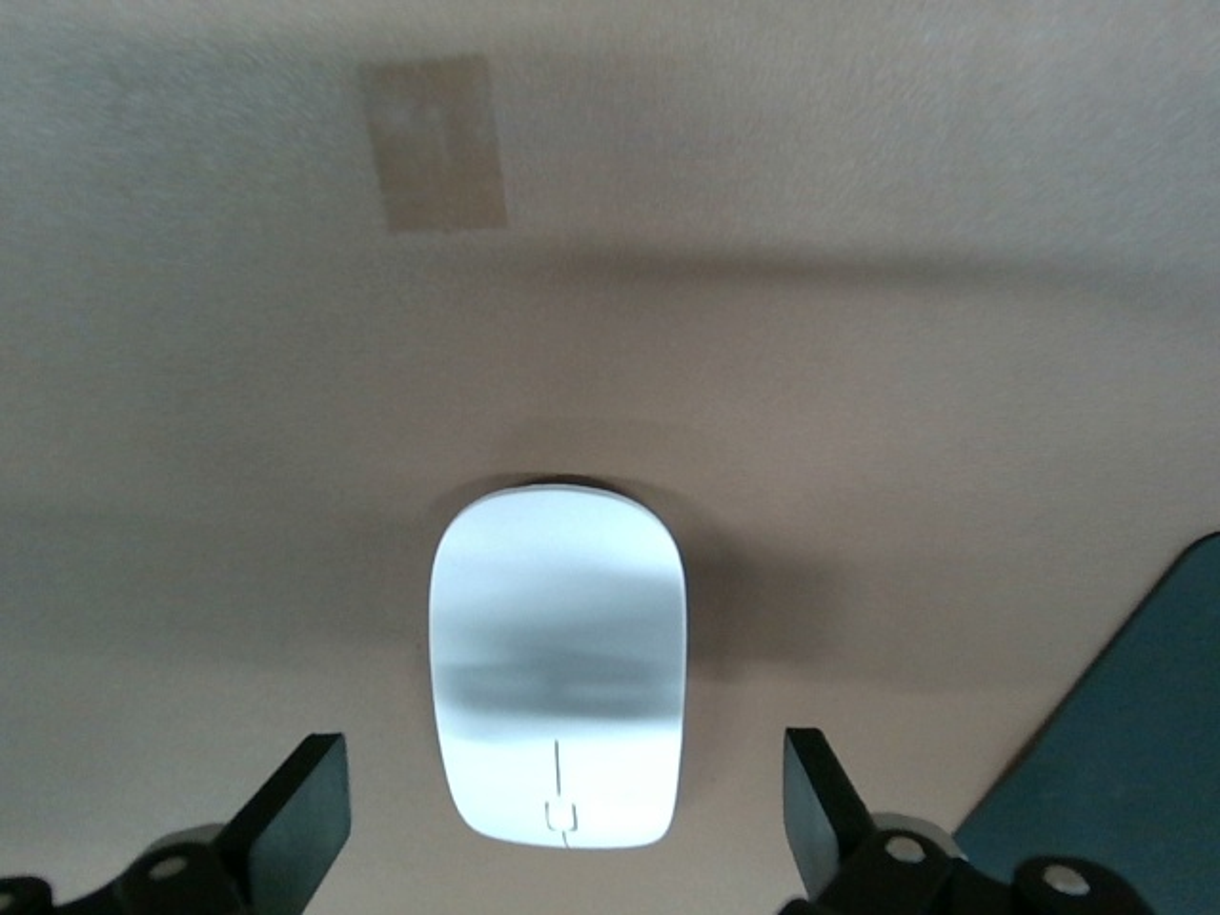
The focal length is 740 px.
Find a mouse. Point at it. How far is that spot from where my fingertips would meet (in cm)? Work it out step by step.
Where the fingertips would meet: at (569, 745), depth ≈ 16.4 cm
Mouse: at (557, 599), depth ≈ 16.4 cm
Forward = object depth - fingertip depth = 16.4 - 16.4 = 0.0 cm
Right of the fingertips ≈ -0.3 cm
Down from the fingertips ≈ -3.3 cm
Total distance = √(forward² + right² + down²) = √(0.0² + (-0.3)² + (-3.3)²) = 3.3 cm
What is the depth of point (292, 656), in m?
0.191
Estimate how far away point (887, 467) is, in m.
0.160
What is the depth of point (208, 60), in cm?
13.1
